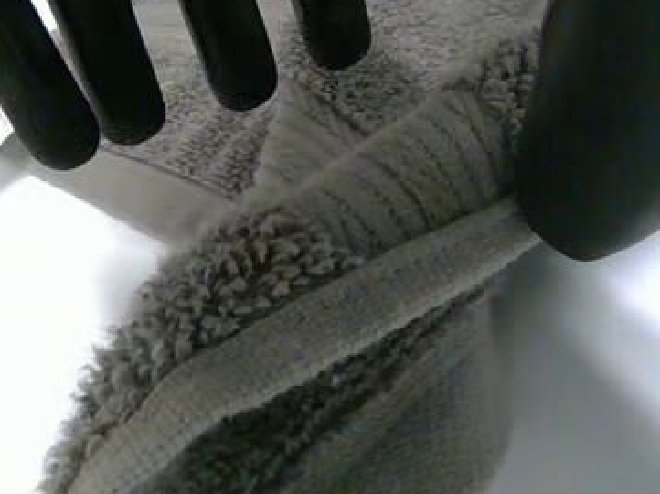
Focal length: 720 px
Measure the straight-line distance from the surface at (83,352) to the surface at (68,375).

The distance is about 0.7 centimetres.

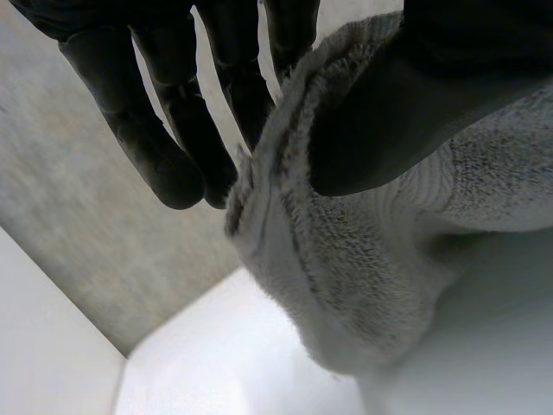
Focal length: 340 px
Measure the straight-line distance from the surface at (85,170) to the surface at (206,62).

The distance is about 29.3 centimetres.

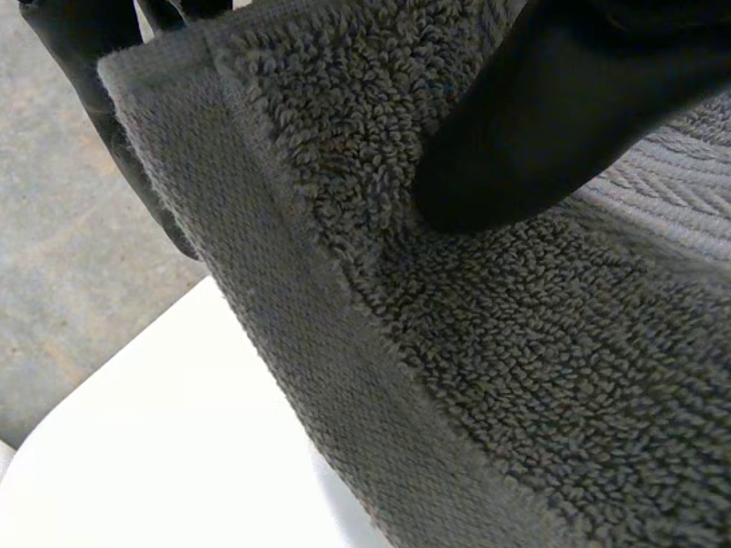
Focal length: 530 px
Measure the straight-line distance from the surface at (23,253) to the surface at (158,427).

The distance is about 26.6 centimetres.

